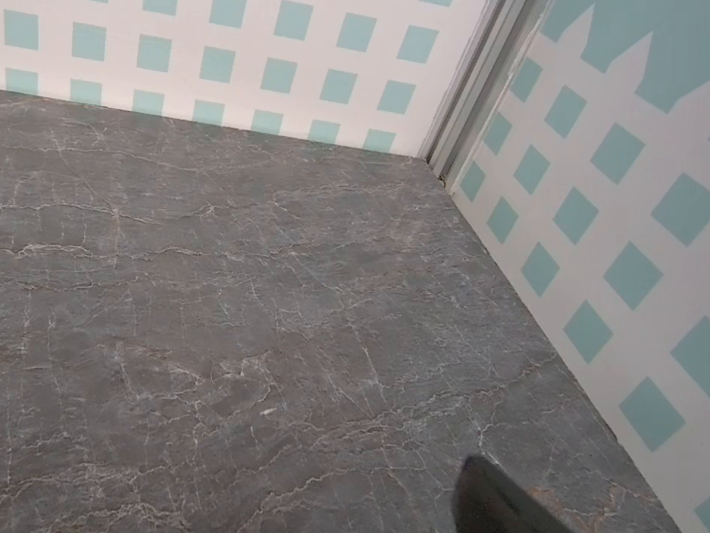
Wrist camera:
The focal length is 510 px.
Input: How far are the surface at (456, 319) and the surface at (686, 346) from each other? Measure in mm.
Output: 120 mm.
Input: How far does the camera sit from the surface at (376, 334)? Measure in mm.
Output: 323 mm.
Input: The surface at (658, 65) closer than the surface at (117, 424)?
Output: No.
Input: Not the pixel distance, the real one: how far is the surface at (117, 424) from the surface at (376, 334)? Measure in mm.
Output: 159 mm.
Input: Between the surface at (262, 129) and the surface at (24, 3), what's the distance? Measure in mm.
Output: 245 mm.
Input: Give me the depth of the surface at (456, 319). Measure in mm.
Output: 362 mm.
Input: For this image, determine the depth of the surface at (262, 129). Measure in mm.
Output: 500 mm.
